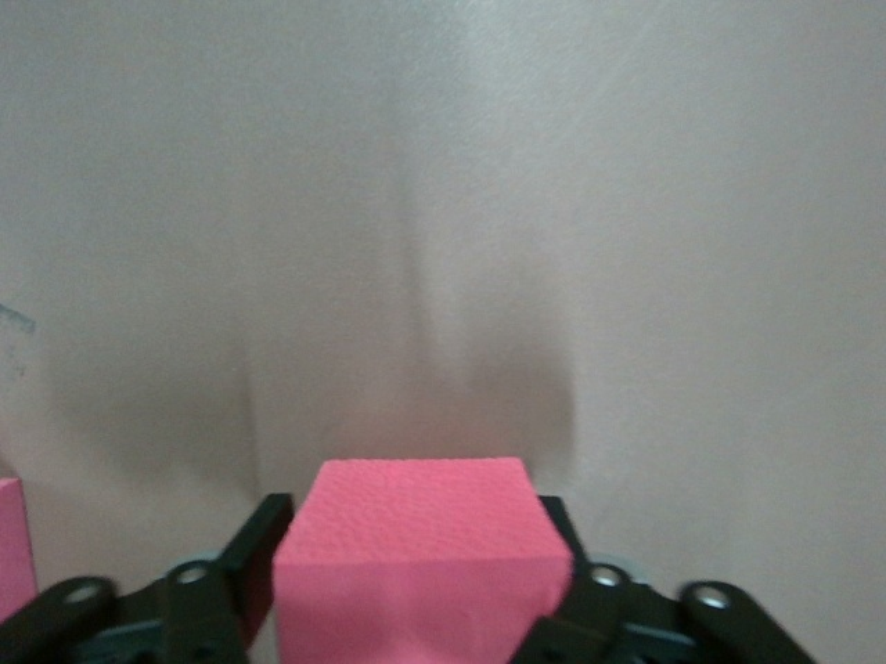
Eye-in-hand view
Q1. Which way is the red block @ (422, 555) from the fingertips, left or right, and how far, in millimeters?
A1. right by 6

